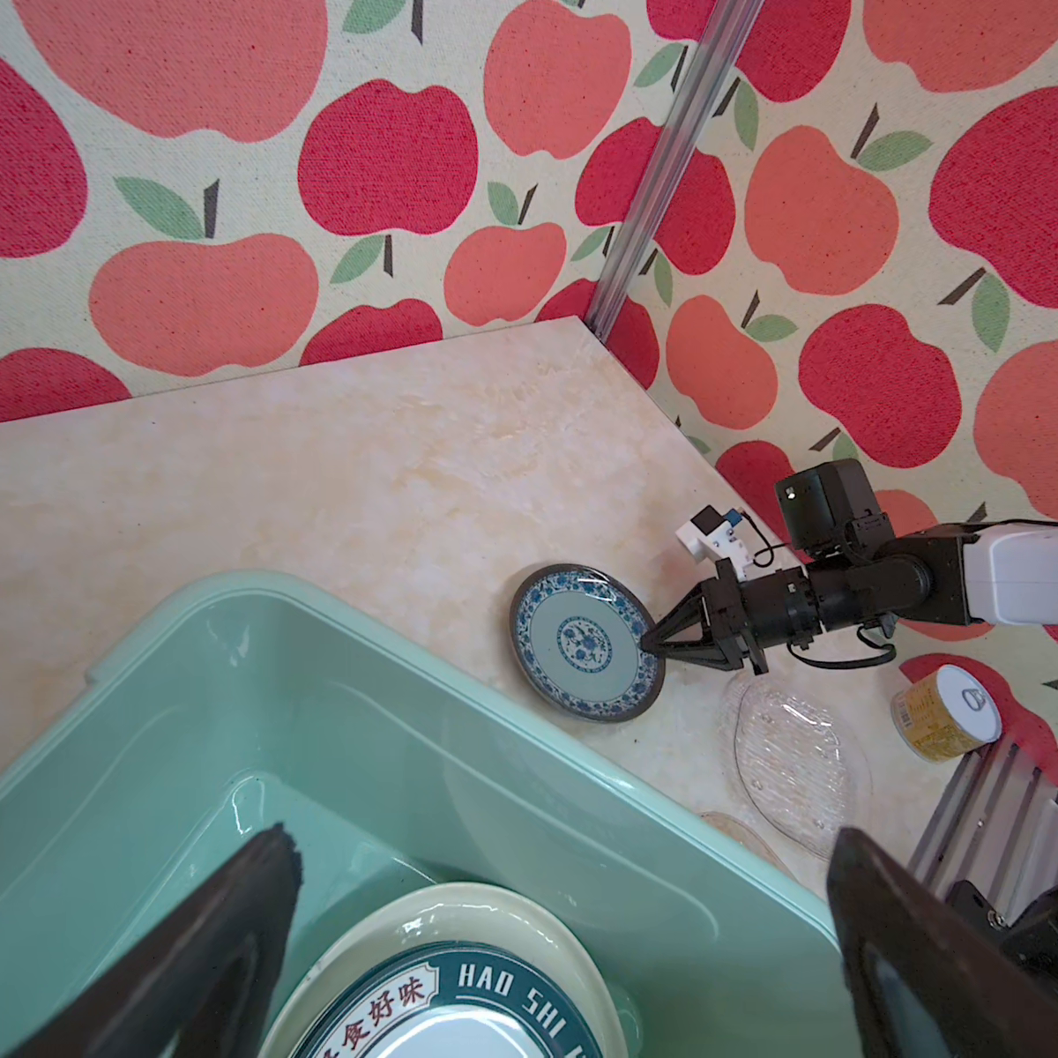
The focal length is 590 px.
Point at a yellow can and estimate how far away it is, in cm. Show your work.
Pixel: (944, 715)
Edge pixels: (906, 741), (987, 692)
Size in the image = √((987 - 906)² + (741 - 692)²) = 95 px
Actual size ≈ 9.4 cm
Distance = focal length × actual size / size in the image = 590 × 9.4 / 95 = 58.4 cm
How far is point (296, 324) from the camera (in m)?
0.599
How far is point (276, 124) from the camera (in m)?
0.469
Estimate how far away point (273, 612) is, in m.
0.273
